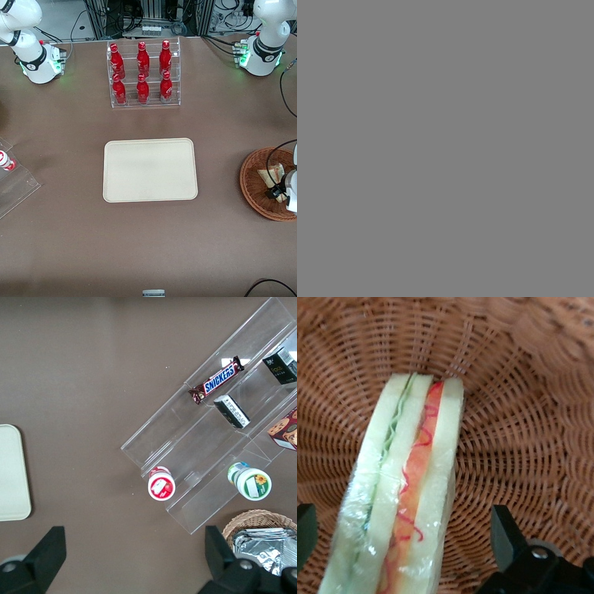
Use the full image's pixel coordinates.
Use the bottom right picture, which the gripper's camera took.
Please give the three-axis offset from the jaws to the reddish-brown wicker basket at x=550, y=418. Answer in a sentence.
Go 3.5 inches right, 1.8 inches up and 1.3 inches forward.

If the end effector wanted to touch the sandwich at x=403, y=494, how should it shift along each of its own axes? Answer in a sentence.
Shift 0.0 inches left, 0.6 inches up and 0.5 inches back.

